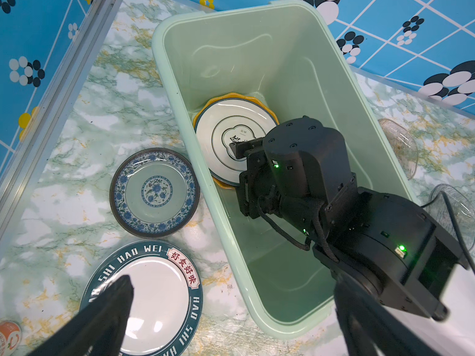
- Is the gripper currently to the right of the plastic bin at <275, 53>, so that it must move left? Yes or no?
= No
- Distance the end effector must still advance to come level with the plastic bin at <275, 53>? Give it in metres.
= 0.355
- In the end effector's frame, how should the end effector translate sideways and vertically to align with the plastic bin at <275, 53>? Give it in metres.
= right: 0.082, then up: 0.094
